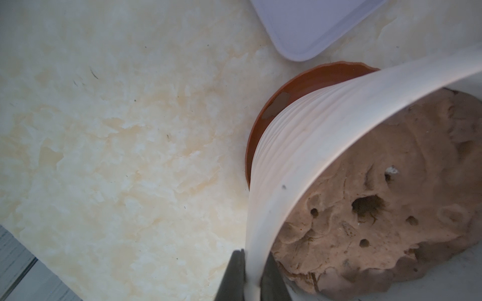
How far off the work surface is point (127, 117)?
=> 0.0 cm
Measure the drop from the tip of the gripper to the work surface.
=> 14.2 cm
